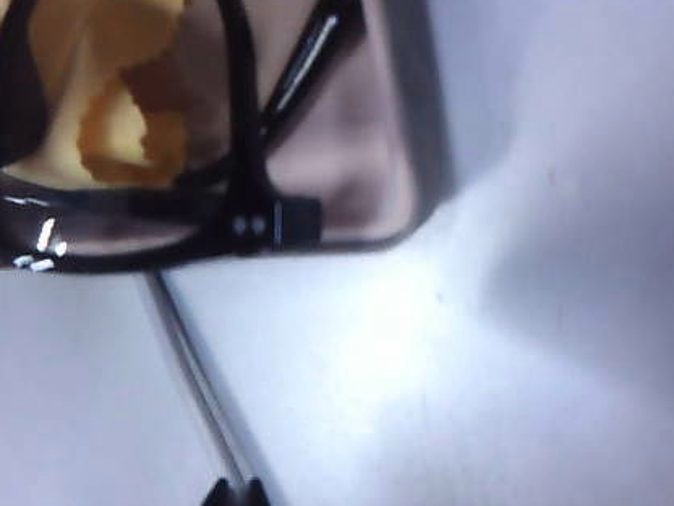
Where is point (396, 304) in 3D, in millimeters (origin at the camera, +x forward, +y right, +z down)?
(133, 11, 9)

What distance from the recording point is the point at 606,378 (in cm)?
11.8

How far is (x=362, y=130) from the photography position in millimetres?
121

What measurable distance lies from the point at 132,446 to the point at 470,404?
0.098 meters

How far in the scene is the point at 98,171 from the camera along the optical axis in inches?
4.73

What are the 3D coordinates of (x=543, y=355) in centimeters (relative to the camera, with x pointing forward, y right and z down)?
(12.2, 3.3, 1.6)

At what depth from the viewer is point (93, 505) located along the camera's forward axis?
0.684ft

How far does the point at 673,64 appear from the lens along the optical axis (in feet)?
0.323

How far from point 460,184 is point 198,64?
0.156 ft

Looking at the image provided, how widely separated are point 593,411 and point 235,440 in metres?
0.081

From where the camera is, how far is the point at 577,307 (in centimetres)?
11.6

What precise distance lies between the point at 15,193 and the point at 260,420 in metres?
0.071

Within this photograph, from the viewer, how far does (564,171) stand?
0.362 ft

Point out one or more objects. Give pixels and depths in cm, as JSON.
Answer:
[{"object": "yellow cloth", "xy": [122, 88], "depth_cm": 11.8}]

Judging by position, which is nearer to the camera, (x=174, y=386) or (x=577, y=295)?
(x=577, y=295)

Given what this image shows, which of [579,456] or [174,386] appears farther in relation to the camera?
[174,386]

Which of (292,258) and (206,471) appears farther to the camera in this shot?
(206,471)

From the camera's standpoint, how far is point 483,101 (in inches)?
4.44
